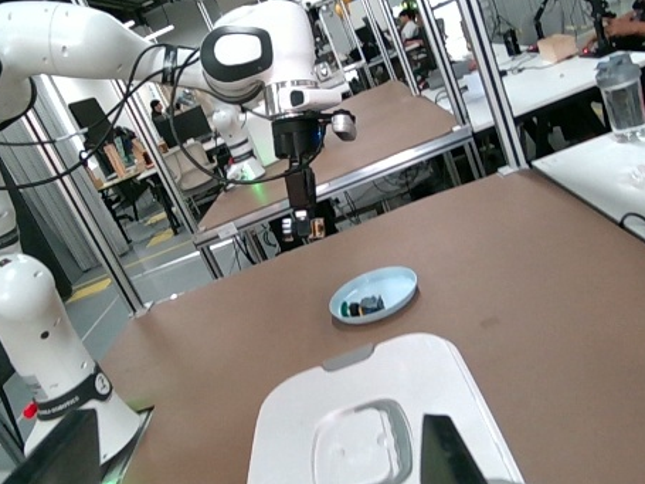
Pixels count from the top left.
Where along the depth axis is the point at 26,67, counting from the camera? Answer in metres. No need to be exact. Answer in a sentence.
It's 0.73 m away.
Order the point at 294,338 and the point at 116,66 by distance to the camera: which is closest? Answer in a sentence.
The point at 116,66 is in front.
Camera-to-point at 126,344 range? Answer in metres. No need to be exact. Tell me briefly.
About 1.40 m from the camera.
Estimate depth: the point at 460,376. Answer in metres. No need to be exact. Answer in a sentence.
Its depth is about 0.57 m.
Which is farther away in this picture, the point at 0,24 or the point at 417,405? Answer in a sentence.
The point at 0,24 is farther.
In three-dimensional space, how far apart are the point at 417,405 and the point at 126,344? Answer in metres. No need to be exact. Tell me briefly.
About 1.04 m.
